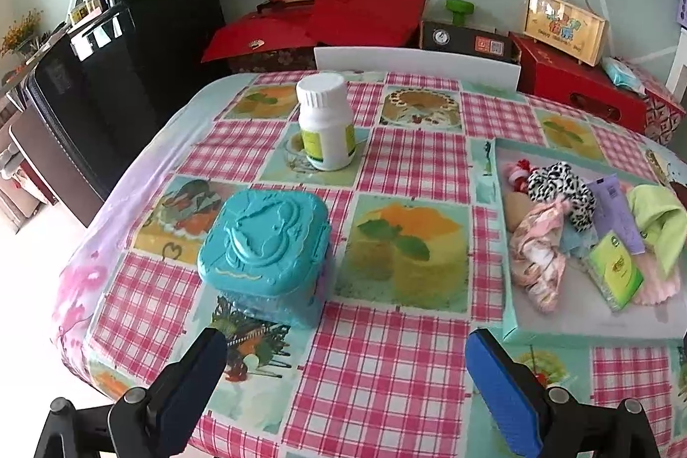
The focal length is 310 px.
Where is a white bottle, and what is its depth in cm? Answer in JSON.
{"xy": [324, 113], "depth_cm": 28.2}
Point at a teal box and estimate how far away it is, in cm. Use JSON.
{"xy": [266, 254], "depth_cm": 17.9}
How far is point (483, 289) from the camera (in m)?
0.24
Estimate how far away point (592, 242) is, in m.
0.23
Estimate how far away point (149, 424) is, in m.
0.06
